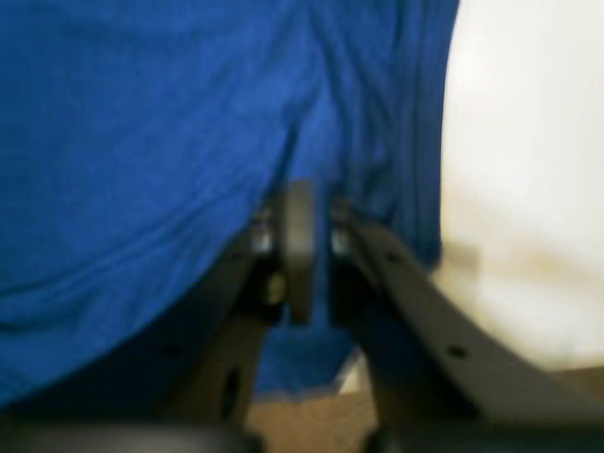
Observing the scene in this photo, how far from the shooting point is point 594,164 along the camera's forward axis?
0.17 meters

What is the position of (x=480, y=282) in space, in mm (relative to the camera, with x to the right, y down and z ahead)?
(101, 32, 192)

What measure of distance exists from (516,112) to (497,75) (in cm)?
2.1

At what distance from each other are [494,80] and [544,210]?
73mm

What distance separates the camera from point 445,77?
0.17m

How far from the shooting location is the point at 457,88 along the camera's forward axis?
17.3cm

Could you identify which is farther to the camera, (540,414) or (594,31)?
(594,31)

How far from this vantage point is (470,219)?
0.605ft

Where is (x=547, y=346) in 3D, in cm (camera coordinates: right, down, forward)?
(14.2, 6.9, 19.4)

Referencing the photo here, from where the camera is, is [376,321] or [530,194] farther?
[530,194]

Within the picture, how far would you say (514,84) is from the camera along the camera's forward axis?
0.17 meters

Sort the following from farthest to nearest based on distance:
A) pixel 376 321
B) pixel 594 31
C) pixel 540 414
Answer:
pixel 594 31, pixel 376 321, pixel 540 414

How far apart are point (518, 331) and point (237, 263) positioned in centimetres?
18.8

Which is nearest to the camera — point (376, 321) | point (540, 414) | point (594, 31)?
point (540, 414)

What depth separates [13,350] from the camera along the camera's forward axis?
21.7 cm

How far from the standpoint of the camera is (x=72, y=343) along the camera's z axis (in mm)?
214

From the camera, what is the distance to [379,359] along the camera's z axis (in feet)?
0.26

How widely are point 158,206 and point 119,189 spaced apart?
0.03m

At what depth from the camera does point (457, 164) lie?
7.07 inches

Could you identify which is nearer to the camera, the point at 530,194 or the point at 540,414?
the point at 540,414

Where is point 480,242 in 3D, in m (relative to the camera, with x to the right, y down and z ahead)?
(0.098, 0.009, 0.187)

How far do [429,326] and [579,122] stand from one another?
0.17 m

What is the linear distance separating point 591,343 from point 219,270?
0.22m
